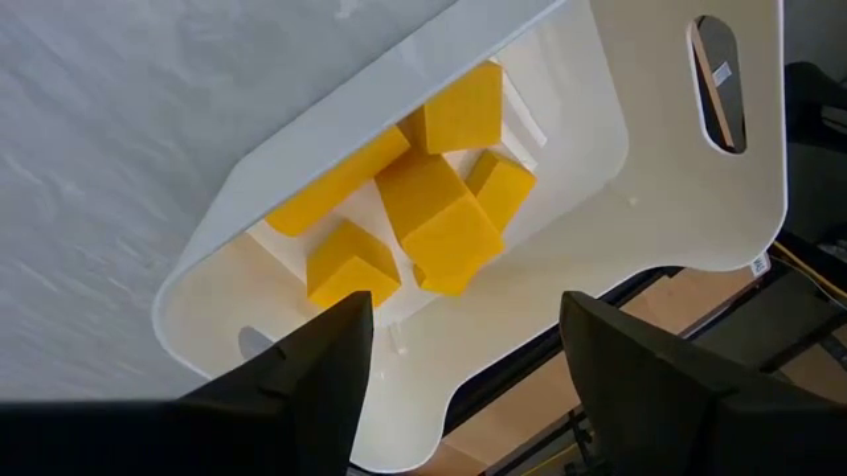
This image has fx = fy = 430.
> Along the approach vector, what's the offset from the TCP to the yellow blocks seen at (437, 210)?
0.051 m
